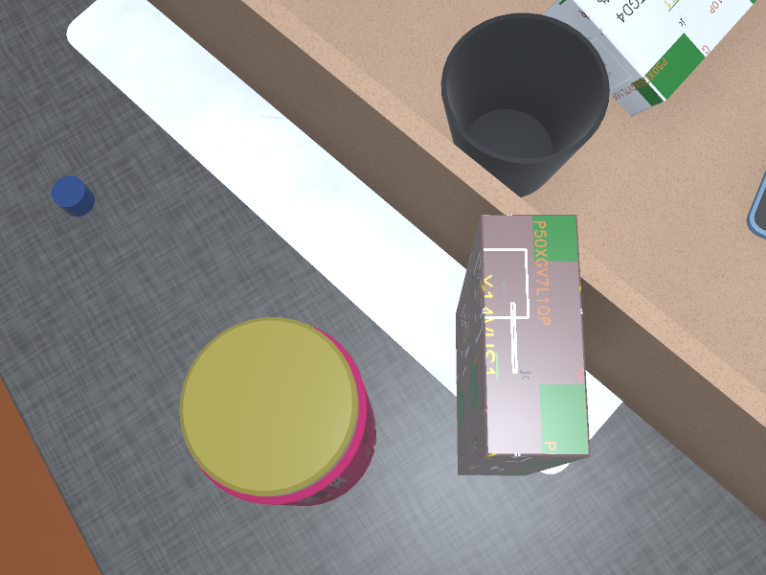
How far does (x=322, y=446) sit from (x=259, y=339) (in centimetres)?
5.2

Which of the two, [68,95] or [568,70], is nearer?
[568,70]

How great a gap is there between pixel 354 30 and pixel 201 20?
0.104m

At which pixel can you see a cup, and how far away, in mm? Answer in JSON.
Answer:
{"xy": [524, 97], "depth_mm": 506}

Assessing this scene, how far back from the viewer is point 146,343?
0.492m

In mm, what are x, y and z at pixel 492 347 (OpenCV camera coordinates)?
(42, 23, 309)

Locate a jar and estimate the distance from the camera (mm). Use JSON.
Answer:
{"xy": [278, 414], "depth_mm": 335}

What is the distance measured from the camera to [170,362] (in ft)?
1.604

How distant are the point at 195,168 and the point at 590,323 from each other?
26.9cm

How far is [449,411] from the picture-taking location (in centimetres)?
47.6

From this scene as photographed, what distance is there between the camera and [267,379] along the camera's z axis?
0.340m

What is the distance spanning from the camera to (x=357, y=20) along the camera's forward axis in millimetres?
544

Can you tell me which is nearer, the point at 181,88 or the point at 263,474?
the point at 263,474

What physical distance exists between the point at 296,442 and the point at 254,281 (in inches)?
7.36

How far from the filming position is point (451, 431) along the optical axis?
0.473m

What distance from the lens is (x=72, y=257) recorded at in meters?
0.509

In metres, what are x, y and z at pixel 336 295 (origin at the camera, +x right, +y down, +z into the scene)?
(-0.029, 0.005, 0.497)

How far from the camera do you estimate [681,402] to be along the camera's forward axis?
0.404 metres

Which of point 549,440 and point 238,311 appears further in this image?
point 238,311
